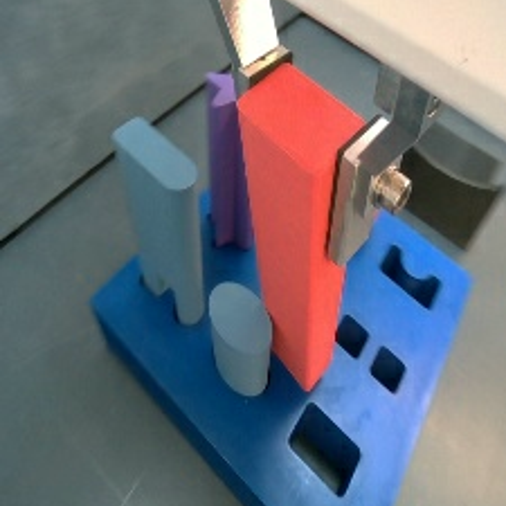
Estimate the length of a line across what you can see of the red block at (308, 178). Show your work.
Real size ≈ 13.5 cm
Edges: (295, 69), (330, 354)
Size in pixels = sqrt((330 - 295)^2 + (354 - 69)^2) = 287 px
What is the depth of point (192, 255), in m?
0.216
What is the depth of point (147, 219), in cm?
21.3
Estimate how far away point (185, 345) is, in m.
0.251
